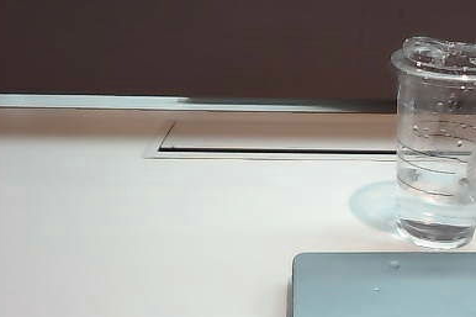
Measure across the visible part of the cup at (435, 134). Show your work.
Real span ≈ 16.0 cm
Edges: (403, 236), (464, 43)
Span in the image = √((464 - 403)² + (236 - 43)²) = 202 px
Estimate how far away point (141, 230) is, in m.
0.468
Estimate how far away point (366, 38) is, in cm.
69.4
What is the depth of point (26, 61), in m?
0.704
